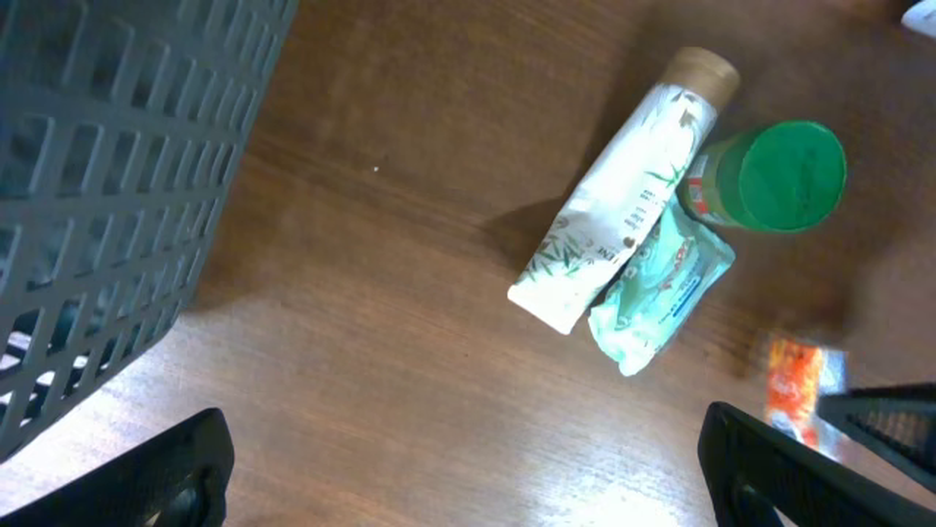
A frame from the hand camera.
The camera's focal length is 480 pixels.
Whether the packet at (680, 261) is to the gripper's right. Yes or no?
yes
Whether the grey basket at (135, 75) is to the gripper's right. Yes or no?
no
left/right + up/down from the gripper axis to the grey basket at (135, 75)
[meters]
0.124 m to the left and 0.058 m up
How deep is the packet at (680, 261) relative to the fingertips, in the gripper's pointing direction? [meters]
about 0.221 m
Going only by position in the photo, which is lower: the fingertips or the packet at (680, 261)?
the fingertips
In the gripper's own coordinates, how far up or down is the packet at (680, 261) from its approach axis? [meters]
0.068 m down
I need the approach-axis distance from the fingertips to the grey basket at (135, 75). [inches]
about 4.6 in
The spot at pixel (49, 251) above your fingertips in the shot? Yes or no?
yes
